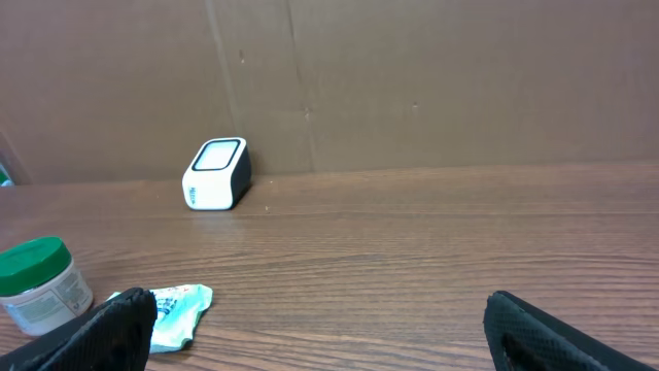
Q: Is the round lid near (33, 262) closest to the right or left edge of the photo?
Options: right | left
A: left
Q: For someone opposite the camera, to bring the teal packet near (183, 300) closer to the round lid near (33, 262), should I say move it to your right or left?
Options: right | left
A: right
